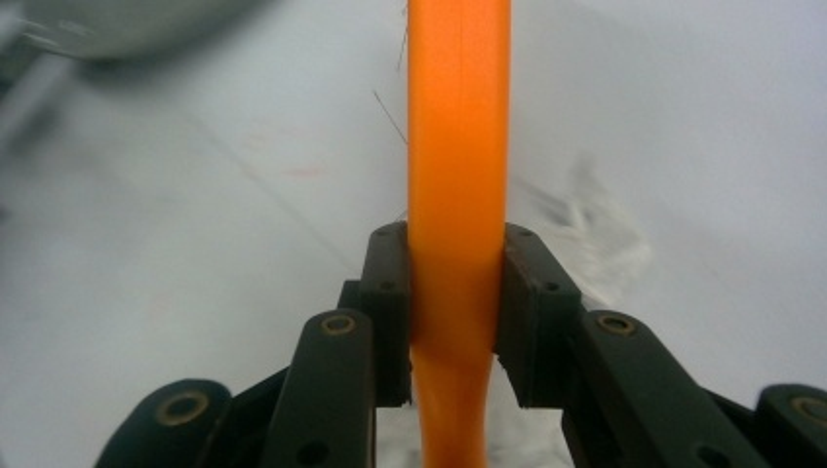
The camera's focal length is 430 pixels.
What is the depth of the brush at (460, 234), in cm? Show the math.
Actual size ~ 2.1 cm
Opposite edges: (408, 234), (504, 234)
Size in pixels = 504 - 408 = 96 px
Distance from the camera = focal length * actual size / size in pixels = 430 * 2.1 / 96 = 9.4 cm
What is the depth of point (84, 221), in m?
0.24
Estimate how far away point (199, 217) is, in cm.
22.1
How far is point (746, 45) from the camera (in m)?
0.17
